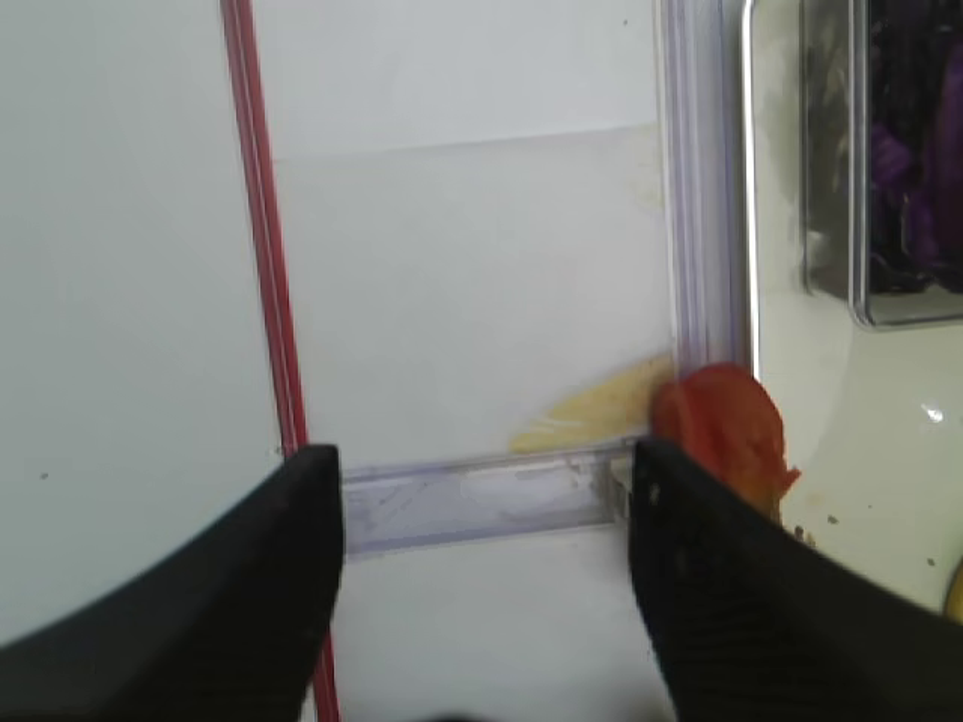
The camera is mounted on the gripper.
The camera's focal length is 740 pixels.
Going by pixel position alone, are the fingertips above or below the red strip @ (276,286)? In the shot, the fingertips are below the red strip @ (276,286).
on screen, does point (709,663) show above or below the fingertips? Point (709,663) appears below the fingertips in the picture.
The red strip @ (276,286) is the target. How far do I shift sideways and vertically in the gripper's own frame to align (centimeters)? Move the gripper 8 centimeters to the left and 2 centimeters down.
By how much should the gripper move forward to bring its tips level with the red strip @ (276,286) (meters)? The red strip @ (276,286): 0.17 meters.
